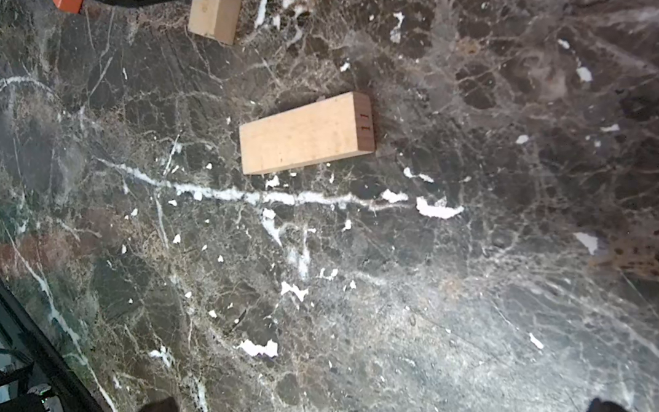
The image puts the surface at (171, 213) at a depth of 29.4cm.
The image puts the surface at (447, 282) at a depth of 17.1cm.
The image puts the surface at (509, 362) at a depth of 15.7cm.
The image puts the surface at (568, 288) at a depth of 14.2cm.
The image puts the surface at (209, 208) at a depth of 26.8cm.
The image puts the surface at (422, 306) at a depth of 17.9cm.
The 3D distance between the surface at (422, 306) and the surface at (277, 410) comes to 11.2cm.
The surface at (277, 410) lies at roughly 24.0cm from the camera.
